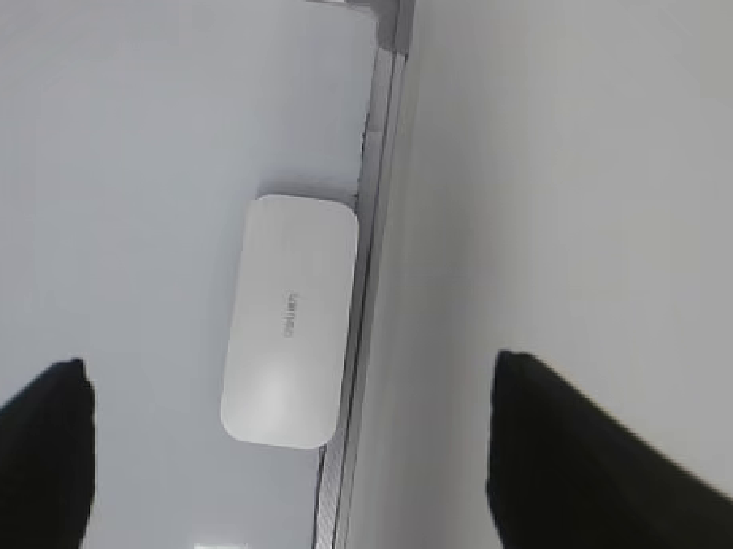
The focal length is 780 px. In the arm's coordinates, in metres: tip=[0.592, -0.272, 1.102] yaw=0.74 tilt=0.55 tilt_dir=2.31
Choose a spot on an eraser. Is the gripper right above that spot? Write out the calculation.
Eraser: at (291, 319)
Going straight down, the gripper lands at: (281, 363)
Error right in the image ≈ 0.005 m
Error up in the image ≈ 0.024 m
Image right, in the arm's axes = (cos(yaw), sin(yaw)) = (cos(0.74), sin(0.74)) = (0.738, 0.674)
Image up, in the arm's axes = (-sin(yaw), cos(yaw)) = (-0.674, 0.738)
Move = error right × image right + error up × image up = 0.005 × (0.738, 0.674) + 0.024 × (-0.674, 0.738) = (-0.012, 0.021) m
Goal = tip + move = (0.592, -0.272) + (-0.012, 0.021) = (0.580, -0.251) m
Distance to move = √((-0.012)² + 0.021²) = 0.024 m
Lined up (within 0.02 m)? 0.024 ≥ 0.02, so no
